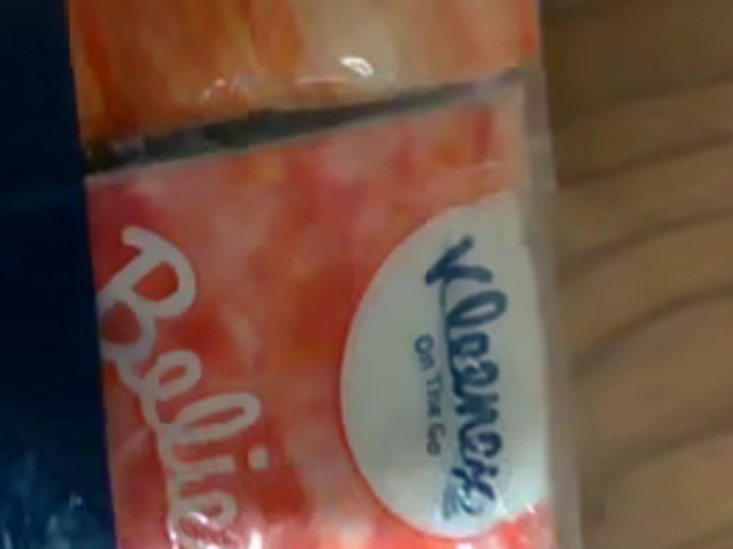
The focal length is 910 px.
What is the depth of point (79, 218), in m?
0.08
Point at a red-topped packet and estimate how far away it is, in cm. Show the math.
Location: (324, 333)
Edges: (105, 395), (543, 349)
Span in pixels = sqrt((543 - 105)^2 + (395 - 349)^2) = 440 px
True span: about 4.5 cm
Distance from the camera = focal length * true span / span in pixels = 910 * 4.5 / 440 = 9.3 cm
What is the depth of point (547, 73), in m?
0.14
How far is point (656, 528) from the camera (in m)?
0.16
